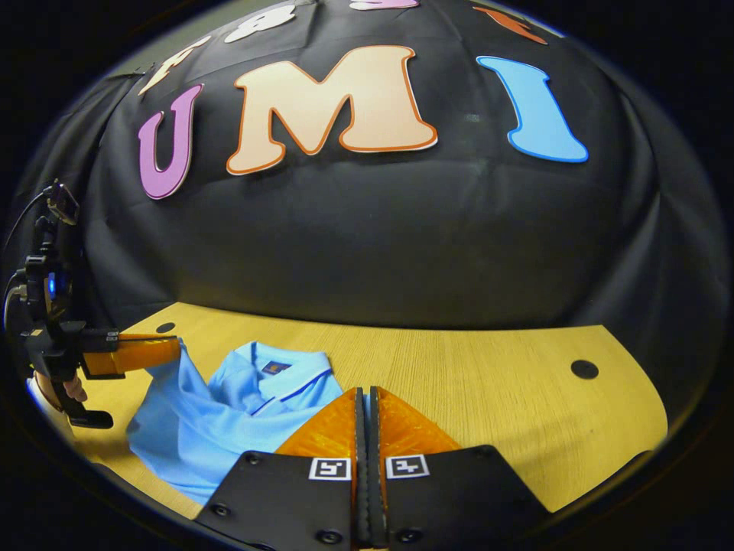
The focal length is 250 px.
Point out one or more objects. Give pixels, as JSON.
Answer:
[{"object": "tabletop", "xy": [584, 369]}, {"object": "shirt", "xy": [206, 429]}]

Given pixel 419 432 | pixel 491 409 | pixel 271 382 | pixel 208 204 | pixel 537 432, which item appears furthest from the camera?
pixel 208 204

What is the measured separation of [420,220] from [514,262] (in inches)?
6.85

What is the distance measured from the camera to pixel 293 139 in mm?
329

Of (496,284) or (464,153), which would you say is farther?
(496,284)

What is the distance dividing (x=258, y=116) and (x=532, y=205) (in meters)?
0.494

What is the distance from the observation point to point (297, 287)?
426 millimetres

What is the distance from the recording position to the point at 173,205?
383mm

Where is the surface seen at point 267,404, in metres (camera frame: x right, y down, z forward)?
(-0.121, 0.176, 0.240)

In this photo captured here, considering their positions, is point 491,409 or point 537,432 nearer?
point 537,432

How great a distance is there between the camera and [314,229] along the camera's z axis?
14.92 inches

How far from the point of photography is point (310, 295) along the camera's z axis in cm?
42.8

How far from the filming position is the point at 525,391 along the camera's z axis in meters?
0.232

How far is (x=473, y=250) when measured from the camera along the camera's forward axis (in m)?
0.353

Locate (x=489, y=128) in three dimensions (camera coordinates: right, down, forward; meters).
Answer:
(0.193, -0.264, 0.283)

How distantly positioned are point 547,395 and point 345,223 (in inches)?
16.01

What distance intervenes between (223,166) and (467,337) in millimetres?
556

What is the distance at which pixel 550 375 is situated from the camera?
9.76 inches
